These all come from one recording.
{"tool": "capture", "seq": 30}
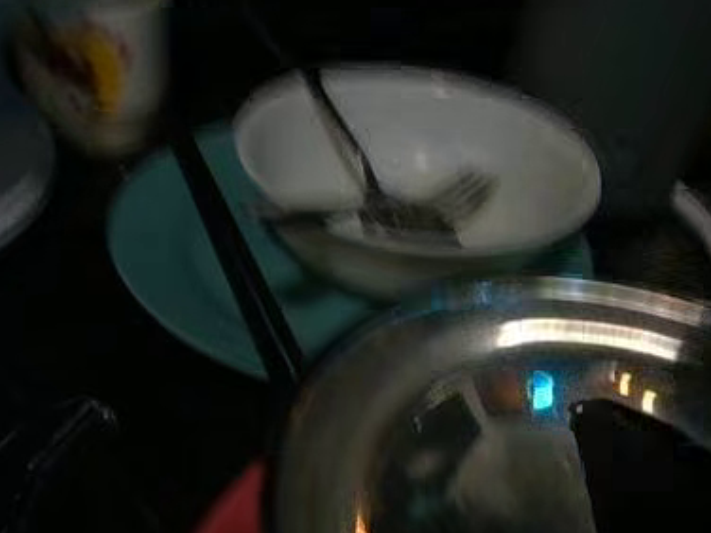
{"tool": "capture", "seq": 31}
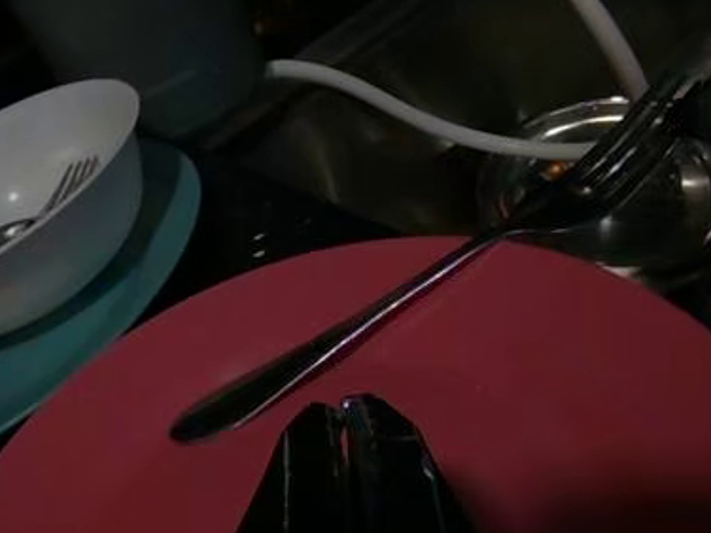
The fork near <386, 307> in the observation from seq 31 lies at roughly 23 centimeters from the camera.
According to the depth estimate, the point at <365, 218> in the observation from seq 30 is 35 centimeters from the camera.
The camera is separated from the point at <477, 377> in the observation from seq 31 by 21 centimeters.
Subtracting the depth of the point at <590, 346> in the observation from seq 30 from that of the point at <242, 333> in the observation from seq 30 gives 10 centimeters.
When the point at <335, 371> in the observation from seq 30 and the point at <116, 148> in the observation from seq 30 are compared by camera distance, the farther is the point at <116, 148> in the observation from seq 30.
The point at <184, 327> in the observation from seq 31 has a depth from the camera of 25 centimeters.
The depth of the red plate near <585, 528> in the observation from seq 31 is 17 centimeters.
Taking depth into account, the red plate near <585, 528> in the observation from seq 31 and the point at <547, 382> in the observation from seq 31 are 4 centimeters apart.
